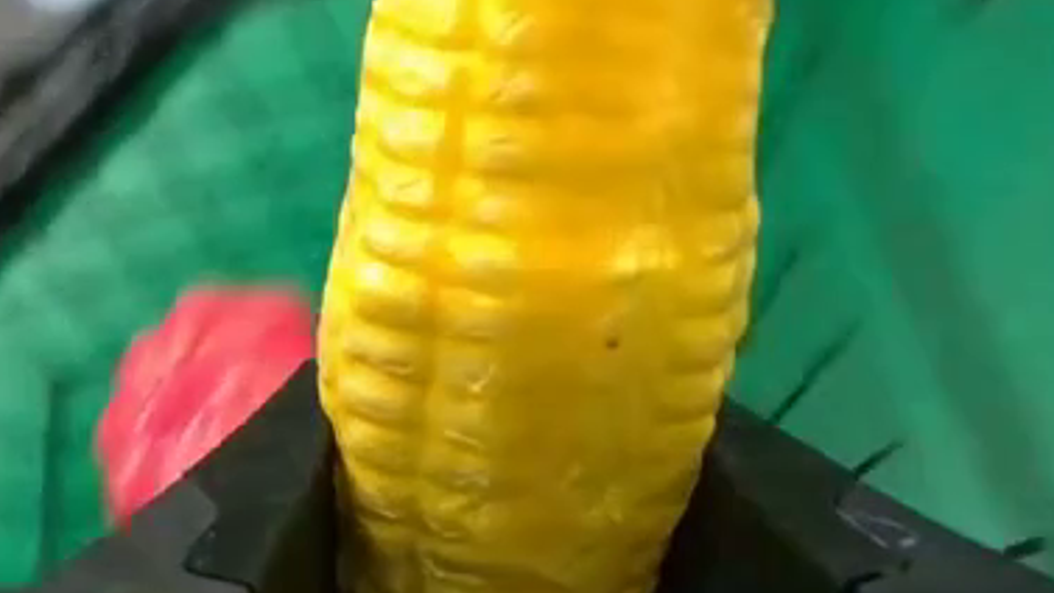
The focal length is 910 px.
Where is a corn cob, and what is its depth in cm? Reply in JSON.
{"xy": [554, 177], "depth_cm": 7.0}
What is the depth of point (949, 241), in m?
0.284
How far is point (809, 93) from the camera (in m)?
0.320
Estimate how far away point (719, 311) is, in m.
0.076
